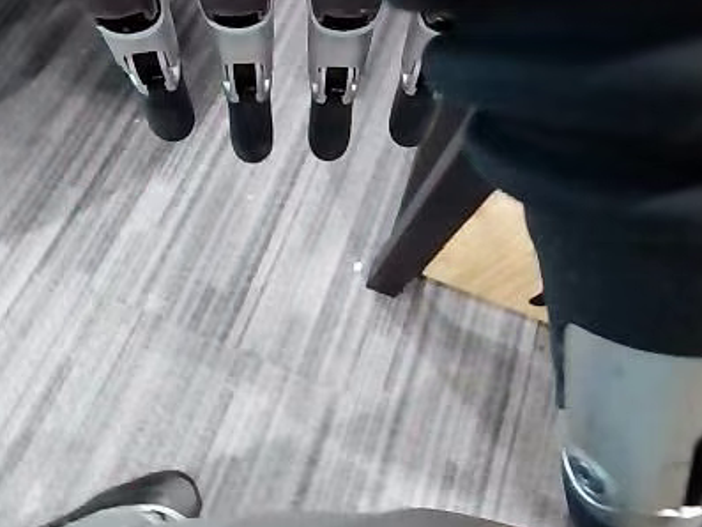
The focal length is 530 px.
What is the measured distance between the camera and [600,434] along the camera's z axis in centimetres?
10.4

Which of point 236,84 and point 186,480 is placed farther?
point 186,480

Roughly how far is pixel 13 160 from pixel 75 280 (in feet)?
0.576

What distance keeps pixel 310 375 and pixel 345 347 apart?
0.052 metres

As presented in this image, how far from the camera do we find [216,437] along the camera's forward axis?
0.541 m

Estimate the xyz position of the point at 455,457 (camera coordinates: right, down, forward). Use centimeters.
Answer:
(11.1, 20.8, 57.9)

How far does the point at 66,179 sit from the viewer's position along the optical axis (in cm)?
61.4

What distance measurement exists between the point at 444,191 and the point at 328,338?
24.8cm

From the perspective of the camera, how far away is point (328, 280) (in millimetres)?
632

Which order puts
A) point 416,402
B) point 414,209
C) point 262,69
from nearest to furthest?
point 262,69 < point 414,209 < point 416,402

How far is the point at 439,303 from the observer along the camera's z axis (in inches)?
25.35

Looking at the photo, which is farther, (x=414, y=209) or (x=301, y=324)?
(x=301, y=324)

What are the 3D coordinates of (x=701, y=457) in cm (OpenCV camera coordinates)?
(6.2, 3.5, 10.0)

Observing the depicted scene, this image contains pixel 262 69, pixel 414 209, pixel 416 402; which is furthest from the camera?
pixel 416 402

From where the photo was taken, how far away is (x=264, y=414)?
55.8 cm

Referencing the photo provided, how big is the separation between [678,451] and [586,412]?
0.053 ft

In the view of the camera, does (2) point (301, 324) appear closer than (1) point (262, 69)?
No

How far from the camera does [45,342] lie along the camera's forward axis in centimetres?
54.3

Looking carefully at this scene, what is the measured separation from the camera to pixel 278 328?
1.960ft

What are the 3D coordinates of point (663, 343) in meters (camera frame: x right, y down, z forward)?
(0.046, 0.012, 0.083)

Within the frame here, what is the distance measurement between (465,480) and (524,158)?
0.569 m

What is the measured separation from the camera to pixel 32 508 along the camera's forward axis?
488 millimetres
